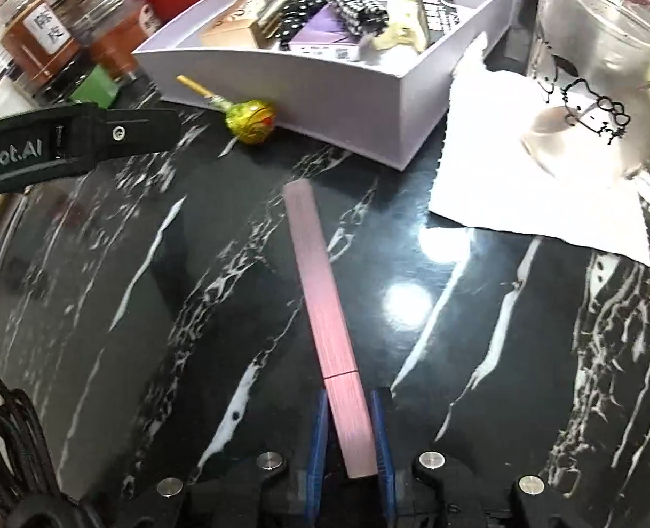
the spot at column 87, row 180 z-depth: 0.227 m
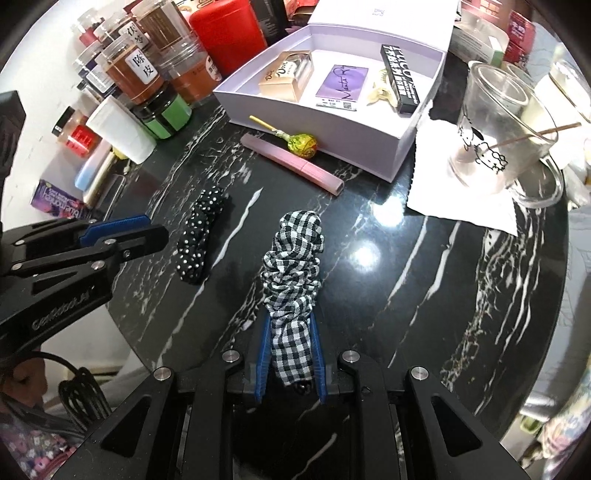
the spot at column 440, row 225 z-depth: 0.169 m
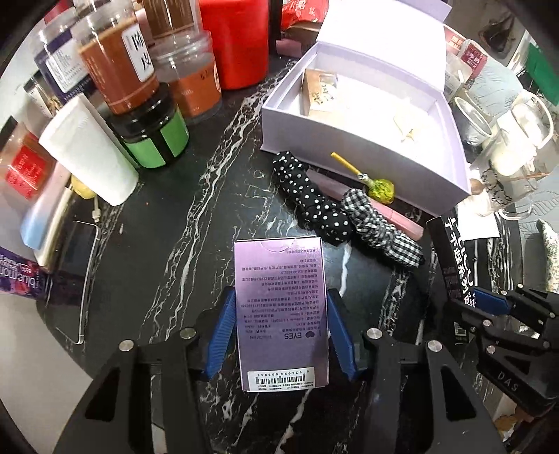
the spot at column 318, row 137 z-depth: 0.177 m
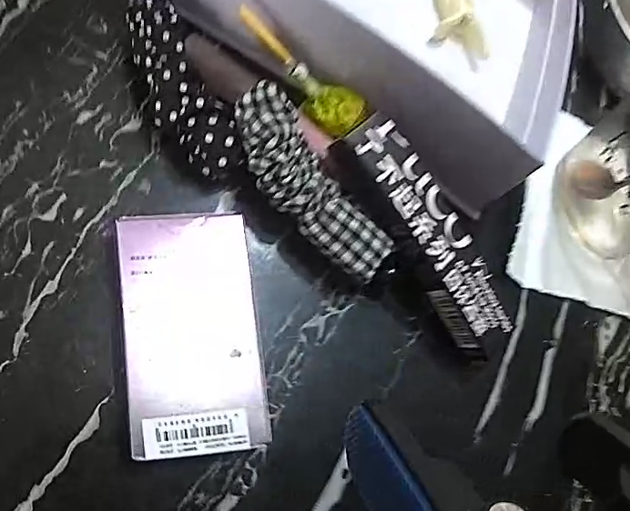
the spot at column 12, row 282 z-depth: 0.191 m
